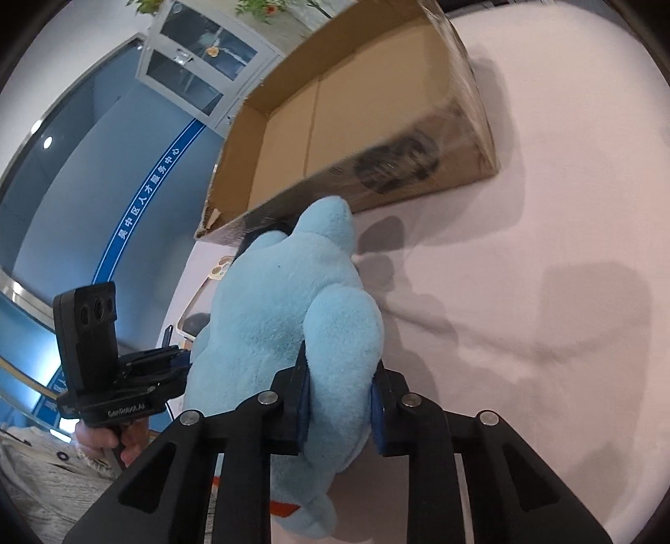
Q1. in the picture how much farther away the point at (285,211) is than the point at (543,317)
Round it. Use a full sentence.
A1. From the viewpoint, the point at (285,211) is farther than the point at (543,317) by approximately 15 cm.

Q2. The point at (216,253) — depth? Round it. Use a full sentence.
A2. Along the camera's viewing axis, the point at (216,253) is 49 cm out.

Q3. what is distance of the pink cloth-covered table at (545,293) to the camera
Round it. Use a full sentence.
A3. In camera coordinates, the pink cloth-covered table at (545,293) has a depth of 9 cm.

